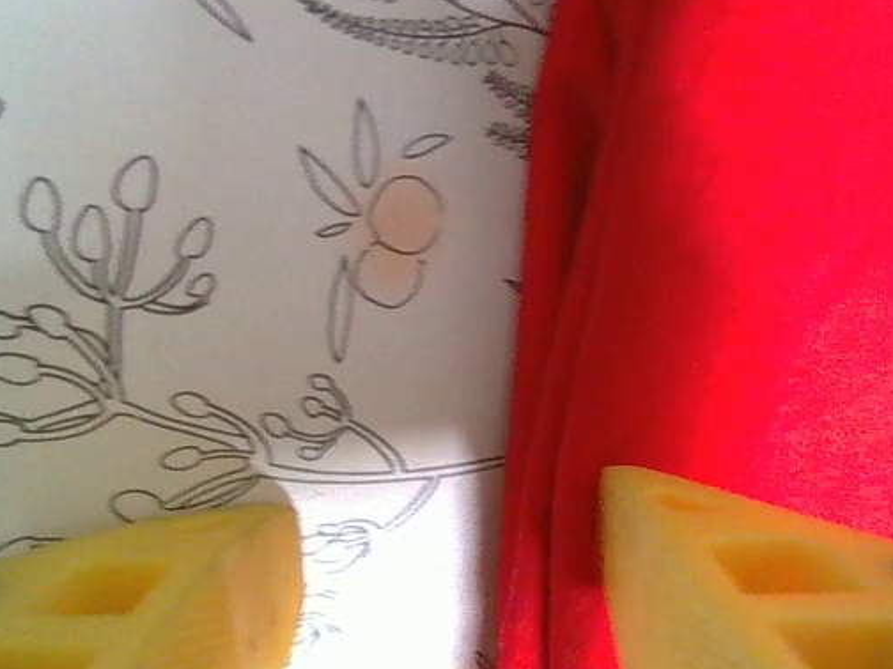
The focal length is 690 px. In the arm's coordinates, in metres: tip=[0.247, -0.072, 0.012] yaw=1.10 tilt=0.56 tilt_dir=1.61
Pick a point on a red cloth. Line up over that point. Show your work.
Red cloth: at (752, 321)
Spot straight below the gripper: (438, 498)
Gap right in the picture ≈ 0.041 m
Gap up in the picture ≈ 0.022 m
Picture right, in the arm's axes = (cos(yaw), sin(yaw)) = (cos(1.10), sin(1.10)) = (0.454, 0.891)
Picture up, in the arm's axes = (-sin(yaw), cos(yaw)) = (-0.891, 0.454)
Move = gap right × picture right + gap up × picture up = 0.041 × (0.454, 0.891) + 0.022 × (-0.891, 0.454) = (-0.001, 0.047) m
New position = tip + move = (0.247, -0.072) + (-0.001, 0.047) = (0.246, -0.025) m
Distance to move = √((-0.001)² + 0.047²) = 0.047 m
Lined up before the move (within 0.02 m)? 0.047 ≥ 0.02, so no
